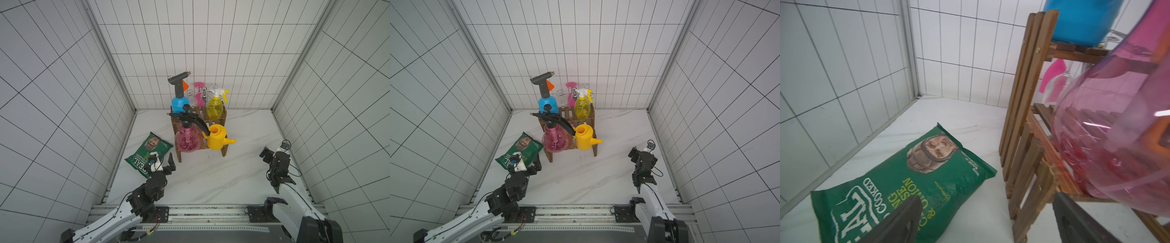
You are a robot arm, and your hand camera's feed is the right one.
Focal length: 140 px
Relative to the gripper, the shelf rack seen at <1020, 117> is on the right.
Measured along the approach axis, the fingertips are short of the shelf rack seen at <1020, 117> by 131 mm.
